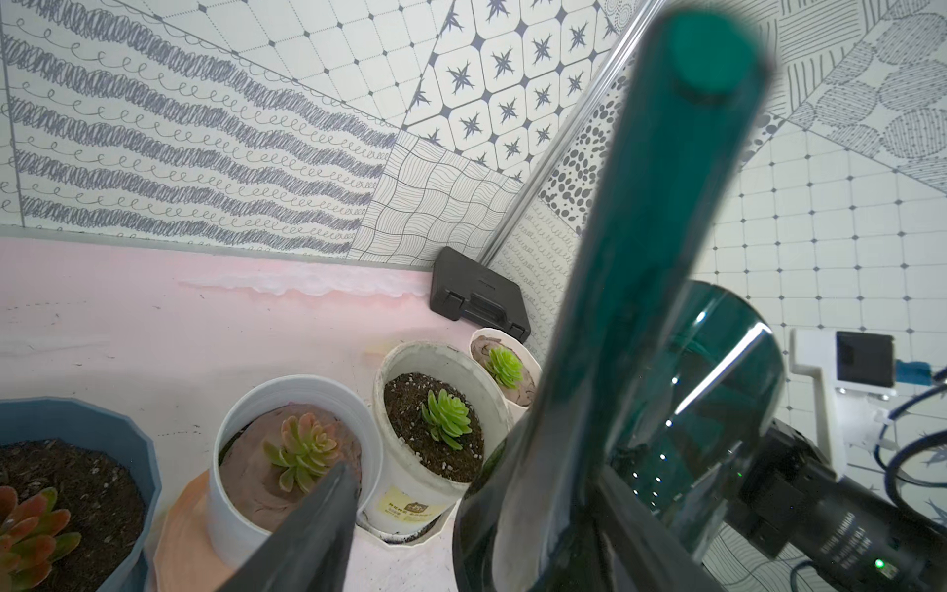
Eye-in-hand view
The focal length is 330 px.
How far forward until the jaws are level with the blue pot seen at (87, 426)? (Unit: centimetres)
9.1 cm
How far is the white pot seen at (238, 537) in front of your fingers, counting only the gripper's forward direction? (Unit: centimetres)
6.6 cm
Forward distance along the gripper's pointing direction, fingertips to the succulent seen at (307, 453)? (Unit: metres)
0.120 m
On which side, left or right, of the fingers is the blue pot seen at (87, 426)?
left
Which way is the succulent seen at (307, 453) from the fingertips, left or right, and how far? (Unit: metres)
0.128 m to the left
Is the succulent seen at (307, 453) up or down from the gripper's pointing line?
down
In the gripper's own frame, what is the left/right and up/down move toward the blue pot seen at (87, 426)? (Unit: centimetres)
24.6 cm to the left; 8.4 cm down
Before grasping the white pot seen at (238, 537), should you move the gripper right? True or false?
false
